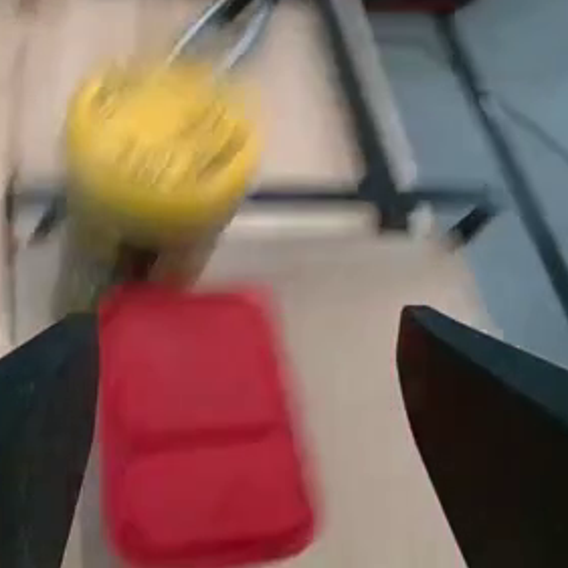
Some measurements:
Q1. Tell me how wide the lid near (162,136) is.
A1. 47 millimetres

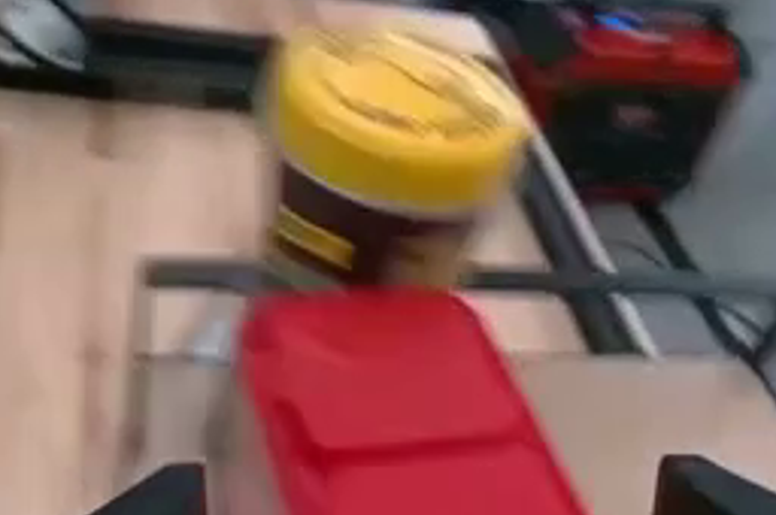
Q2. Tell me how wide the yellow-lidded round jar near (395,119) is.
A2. 43 millimetres

